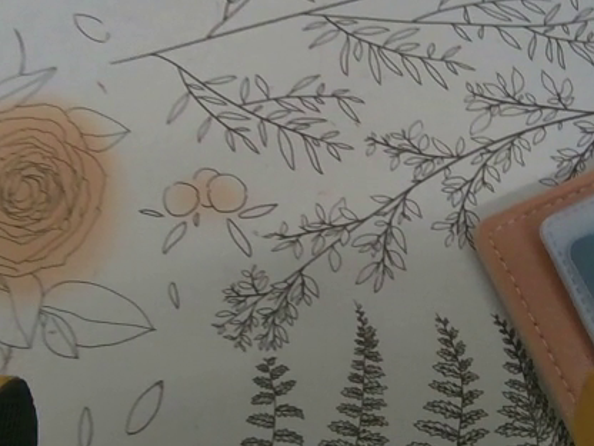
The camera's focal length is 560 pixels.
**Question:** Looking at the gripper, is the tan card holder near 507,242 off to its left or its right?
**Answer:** right

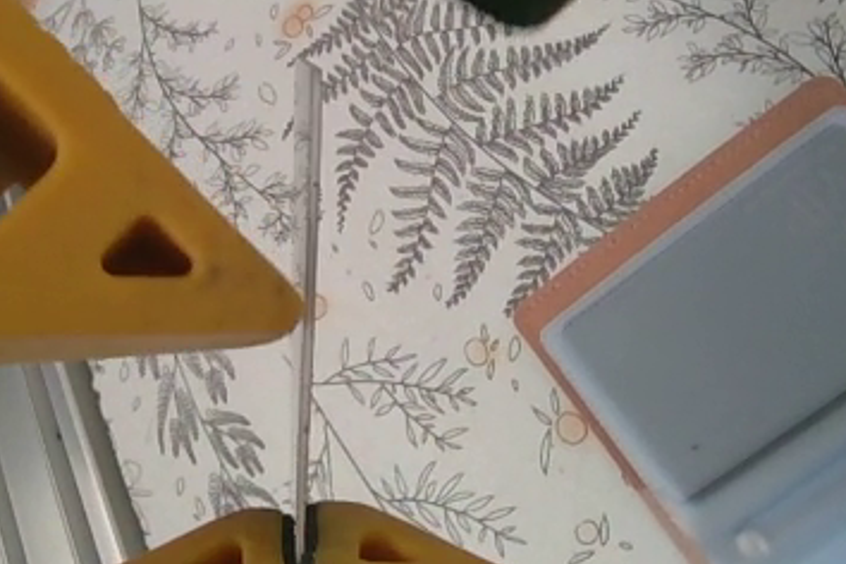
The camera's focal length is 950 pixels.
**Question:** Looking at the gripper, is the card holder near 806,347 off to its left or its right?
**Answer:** right

